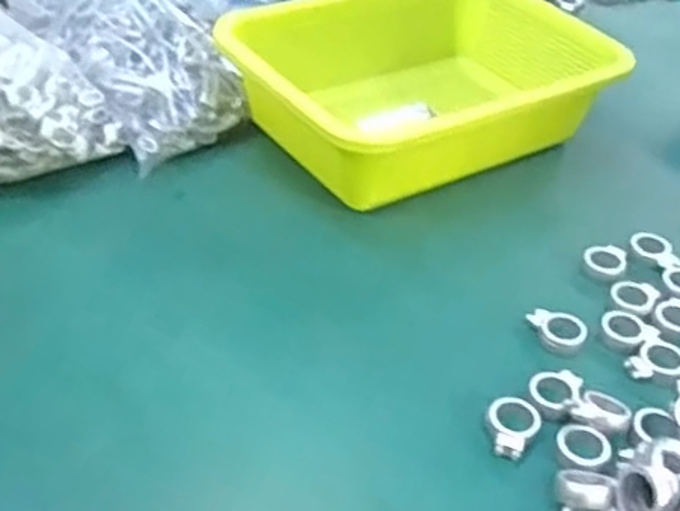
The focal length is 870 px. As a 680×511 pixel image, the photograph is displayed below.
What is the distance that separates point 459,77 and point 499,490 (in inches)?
15.89

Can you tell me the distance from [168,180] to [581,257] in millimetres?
275

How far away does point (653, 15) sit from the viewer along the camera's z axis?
881mm

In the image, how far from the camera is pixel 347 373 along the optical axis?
0.45 m

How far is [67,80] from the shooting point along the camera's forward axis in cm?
58.6

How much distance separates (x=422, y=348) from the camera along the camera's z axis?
46.9cm

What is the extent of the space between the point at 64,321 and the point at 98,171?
0.521 ft

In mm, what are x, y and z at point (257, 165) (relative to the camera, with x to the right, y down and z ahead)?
(-57, -62, 600)

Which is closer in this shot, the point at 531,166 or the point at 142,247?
the point at 142,247

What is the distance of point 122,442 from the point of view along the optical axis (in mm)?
407

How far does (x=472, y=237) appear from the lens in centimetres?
56.4

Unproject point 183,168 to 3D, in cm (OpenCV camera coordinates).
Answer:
(-10.6, -5.9, 59.3)

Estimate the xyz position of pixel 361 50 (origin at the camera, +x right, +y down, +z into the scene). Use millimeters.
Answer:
(17, -162, 685)

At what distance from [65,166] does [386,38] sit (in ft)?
0.90

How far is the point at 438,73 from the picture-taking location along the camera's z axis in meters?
0.72

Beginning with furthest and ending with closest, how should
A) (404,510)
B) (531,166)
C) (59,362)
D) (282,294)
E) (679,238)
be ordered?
(531,166) > (679,238) > (282,294) > (59,362) > (404,510)

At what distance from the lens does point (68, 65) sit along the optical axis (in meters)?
0.60

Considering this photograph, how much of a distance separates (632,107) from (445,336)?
0.35 metres

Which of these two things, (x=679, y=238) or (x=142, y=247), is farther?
(x=679, y=238)

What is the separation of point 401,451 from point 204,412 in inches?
3.80

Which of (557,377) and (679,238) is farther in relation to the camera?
(679,238)

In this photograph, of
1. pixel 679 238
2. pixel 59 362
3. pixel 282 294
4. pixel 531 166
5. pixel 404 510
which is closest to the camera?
pixel 404 510

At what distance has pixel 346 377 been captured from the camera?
446mm
